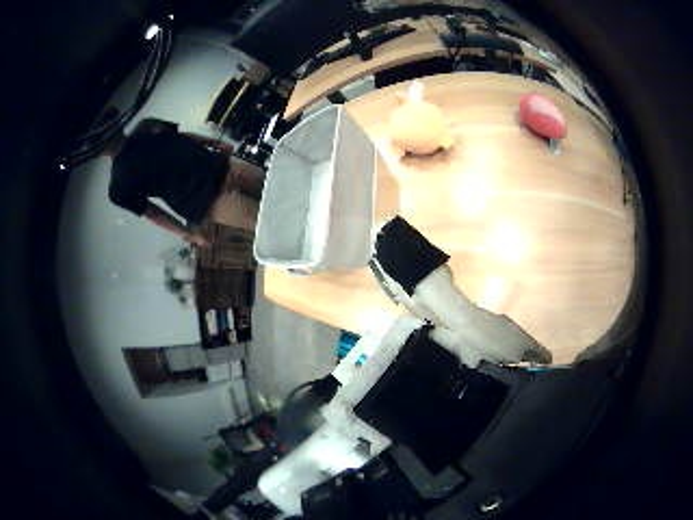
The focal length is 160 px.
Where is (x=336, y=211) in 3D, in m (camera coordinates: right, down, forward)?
(-0.013, -0.071, 0.260)

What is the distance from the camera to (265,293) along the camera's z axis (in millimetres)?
618

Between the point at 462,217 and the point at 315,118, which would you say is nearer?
the point at 462,217

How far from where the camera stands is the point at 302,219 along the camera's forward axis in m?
0.477

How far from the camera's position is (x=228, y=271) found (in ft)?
6.456

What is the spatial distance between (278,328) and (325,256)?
1.988 m

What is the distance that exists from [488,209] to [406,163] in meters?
0.203

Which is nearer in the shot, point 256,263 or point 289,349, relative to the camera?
point 289,349

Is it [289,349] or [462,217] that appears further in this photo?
[289,349]

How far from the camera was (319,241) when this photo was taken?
455mm

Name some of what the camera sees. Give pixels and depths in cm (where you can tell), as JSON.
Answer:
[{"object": "wooden table", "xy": [531, 228]}, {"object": "black shirt", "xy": [170, 170]}, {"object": "grey rectangular container", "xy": [315, 185], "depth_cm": 49.0}, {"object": "orange-tan toy", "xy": [419, 126], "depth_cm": 23.8}, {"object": "red toy", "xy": [542, 115]}]

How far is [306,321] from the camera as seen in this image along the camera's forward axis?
1.559m

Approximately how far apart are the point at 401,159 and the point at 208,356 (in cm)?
321.2

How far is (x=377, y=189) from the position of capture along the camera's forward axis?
1.220 ft

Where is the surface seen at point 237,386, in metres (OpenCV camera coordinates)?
(-2.098, 2.565, 2.256)

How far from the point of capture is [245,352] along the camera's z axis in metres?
2.390

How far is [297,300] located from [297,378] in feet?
5.619

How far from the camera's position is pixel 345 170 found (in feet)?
0.902
